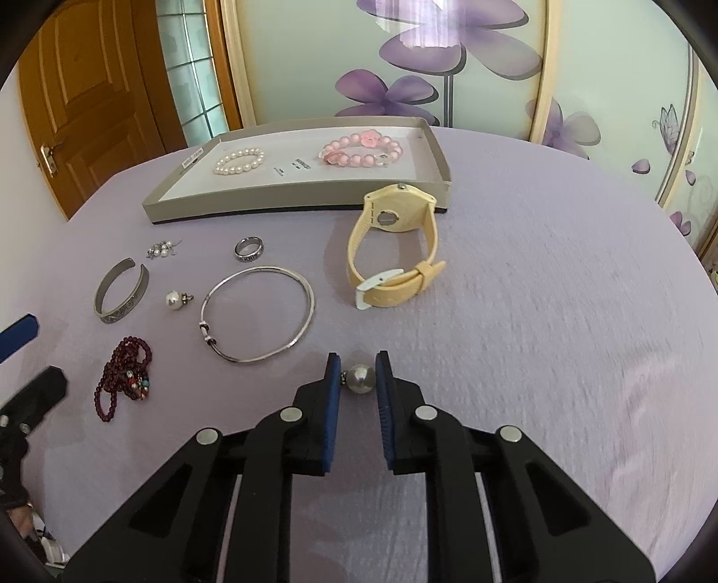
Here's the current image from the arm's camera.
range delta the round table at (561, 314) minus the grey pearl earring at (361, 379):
2.2 centimeters
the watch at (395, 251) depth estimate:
18.2 centimeters
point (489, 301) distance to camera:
15.2 centimeters
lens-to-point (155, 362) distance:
13.4 centimeters
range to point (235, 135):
33.1 centimeters
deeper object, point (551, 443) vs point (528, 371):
Point (528, 371)
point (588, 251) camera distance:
17.8 centimeters
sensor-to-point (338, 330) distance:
14.6 centimeters
